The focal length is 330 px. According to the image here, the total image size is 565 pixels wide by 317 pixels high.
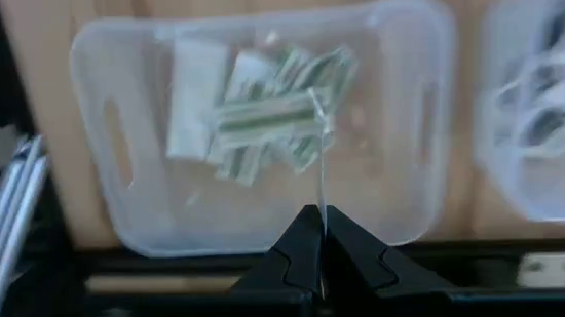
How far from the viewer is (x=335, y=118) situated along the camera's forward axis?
258mm

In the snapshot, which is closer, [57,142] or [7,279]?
[7,279]

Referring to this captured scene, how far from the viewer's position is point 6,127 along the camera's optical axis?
0.28 metres

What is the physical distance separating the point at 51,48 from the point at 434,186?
1.035 feet

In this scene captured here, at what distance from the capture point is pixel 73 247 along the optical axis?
0.31 metres

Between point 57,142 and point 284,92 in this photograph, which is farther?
point 57,142

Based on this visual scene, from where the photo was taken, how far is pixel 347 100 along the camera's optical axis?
0.828 ft

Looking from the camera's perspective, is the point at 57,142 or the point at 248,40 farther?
the point at 57,142

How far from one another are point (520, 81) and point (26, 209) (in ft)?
1.24

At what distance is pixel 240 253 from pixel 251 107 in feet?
0.44

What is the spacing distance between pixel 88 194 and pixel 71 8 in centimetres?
14.8

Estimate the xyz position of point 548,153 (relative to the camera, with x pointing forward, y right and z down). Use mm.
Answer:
(249, 205, -4)

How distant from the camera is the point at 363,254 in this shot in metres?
0.07

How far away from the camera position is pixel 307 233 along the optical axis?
83 mm

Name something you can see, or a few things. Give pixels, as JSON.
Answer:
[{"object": "thin strip", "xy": [322, 205]}]

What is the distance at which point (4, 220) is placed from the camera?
0.834 feet

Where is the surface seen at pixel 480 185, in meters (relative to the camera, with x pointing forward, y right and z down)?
(0.267, 0.162, 0.022)

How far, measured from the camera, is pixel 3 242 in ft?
0.82
